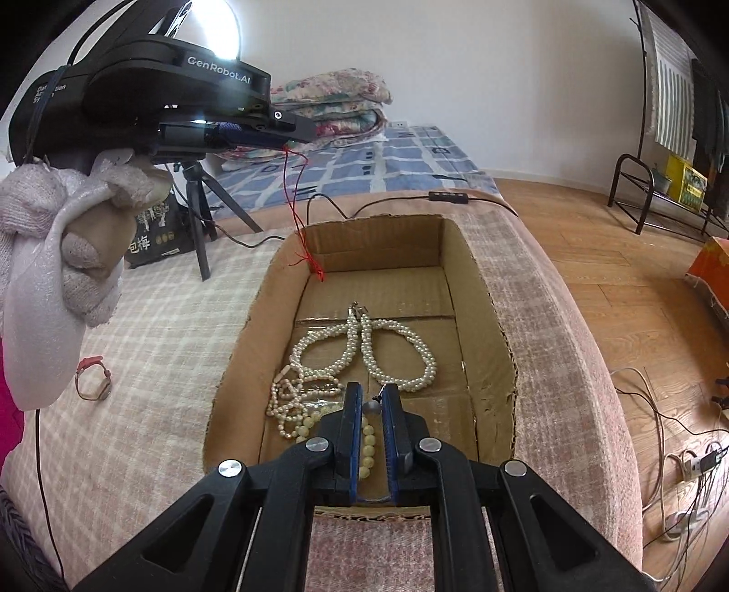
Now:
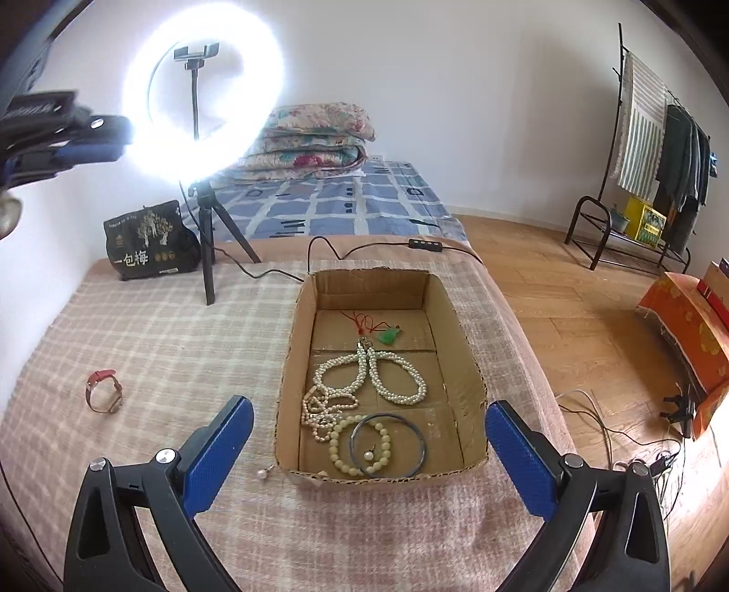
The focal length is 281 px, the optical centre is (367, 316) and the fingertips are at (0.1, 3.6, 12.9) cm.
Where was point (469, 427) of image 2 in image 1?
[491, 429]
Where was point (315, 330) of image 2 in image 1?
[303, 298]
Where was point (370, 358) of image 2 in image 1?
[362, 328]
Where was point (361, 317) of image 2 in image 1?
[362, 279]
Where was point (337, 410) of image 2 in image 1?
[313, 397]
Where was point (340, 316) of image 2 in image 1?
[336, 279]
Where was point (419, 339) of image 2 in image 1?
[433, 302]
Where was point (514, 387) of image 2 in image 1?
[560, 366]
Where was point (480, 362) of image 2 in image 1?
[513, 331]
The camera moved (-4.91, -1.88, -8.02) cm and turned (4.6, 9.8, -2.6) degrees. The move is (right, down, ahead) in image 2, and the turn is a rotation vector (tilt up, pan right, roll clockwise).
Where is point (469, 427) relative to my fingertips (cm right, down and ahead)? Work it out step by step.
Match in image 1: (491, 429)
Lens distortion: noticeable, but triangulation still works here
With the camera's turn undone = (491, 429) rotated by (-4.6, -9.8, 2.6) degrees = (435, 453)
Parallax in x = 435 - 469 = -34 px
Pixels from centre = 435 - 367 = 68 px
Depth = (focal length * move right - pixels from centre * move ahead) / parallax = (281 * (-4.91) - 68 * (-8.02)) / (-34) = (-1379.71 - (-545.36)) / (-34) = -834.35 / (-34) = 24.5 cm
Right of the camera: about 10.0 cm
Down from the camera: about 10.9 cm
Offset = (right, down, depth) - fingertips = (10.0, 10.9, 24.5) - (0.1, 3.6, 12.9) = (9.9, 7.3, 11.6) cm
Would closing now pinch that exact spot? no
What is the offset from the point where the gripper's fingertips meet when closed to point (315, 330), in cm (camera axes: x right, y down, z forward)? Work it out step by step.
Match in image 1: (303, 298)
Lens distortion: small
With the camera's turn undone = (303, 298) rotated by (-4.6, -9.8, 2.6) degrees = (251, 316)
Parallax in x = 251 - 315 = -64 px
Pixels from centre = 251 - 367 = -116 px
Depth = (focal length * move right - pixels from centre * move ahead) / parallax = (281 * (-4.91) - (-116) * (-8.02)) / (-64) = (-1379.71 - 930.32) / (-64) = -2310.03 / (-64) = 36.1 cm
Right of the camera = (x - centre x) * depth / focal length = (315 - 367) * 36.1 / 281 = -6.7 cm
Down from the camera = (y - centre y) * depth / focal length = (330 - 316) * 36.1 / 281 = 1.8 cm
Offset = (right, down, depth) - fingertips = (-6.7, 1.8, 36.1) - (0.1, 3.6, 12.9) = (-6.8, -1.8, 23.2) cm
Would closing now pinch that exact spot? no
